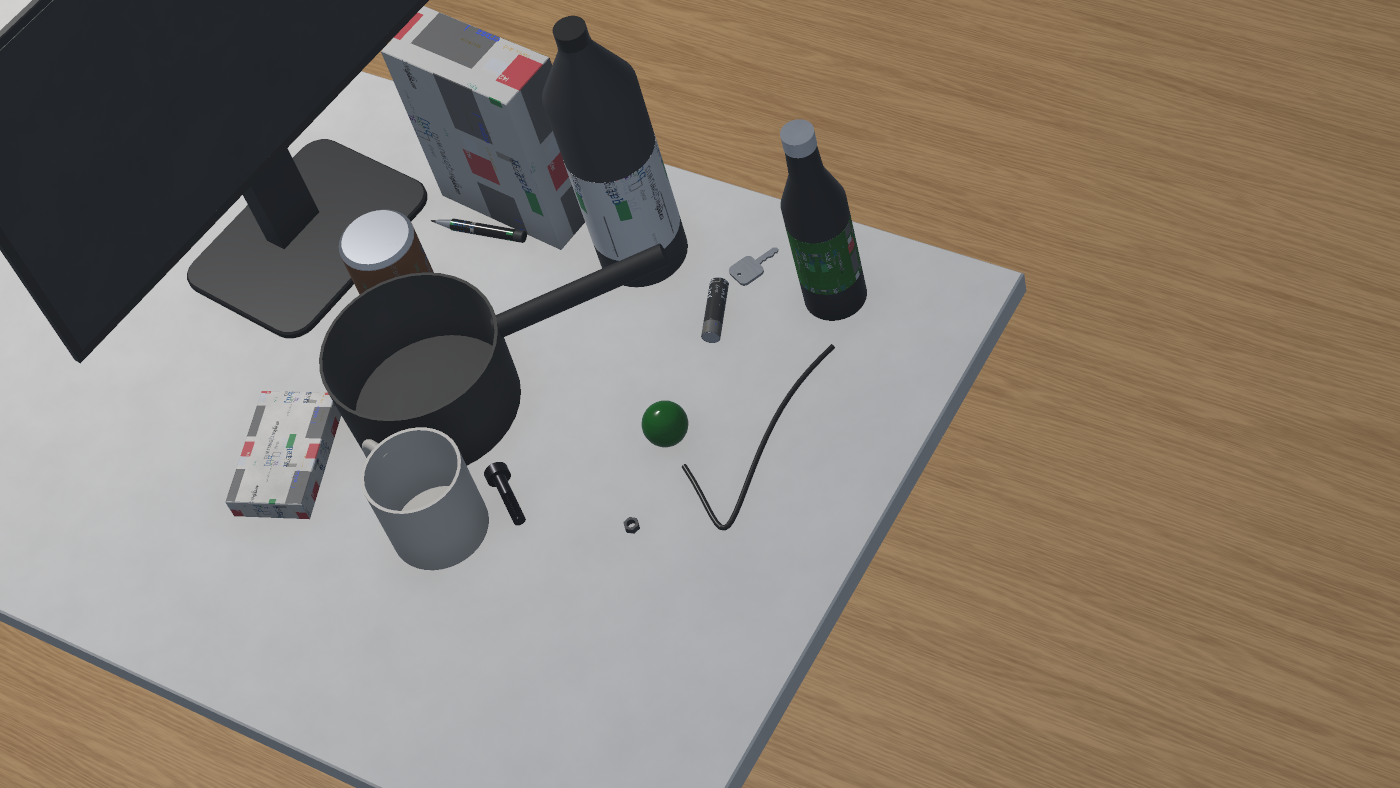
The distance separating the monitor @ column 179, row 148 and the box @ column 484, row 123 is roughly 28 cm.
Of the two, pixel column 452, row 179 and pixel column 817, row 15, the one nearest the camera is pixel column 452, row 179.
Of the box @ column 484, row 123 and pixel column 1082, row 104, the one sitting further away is pixel column 1082, row 104.
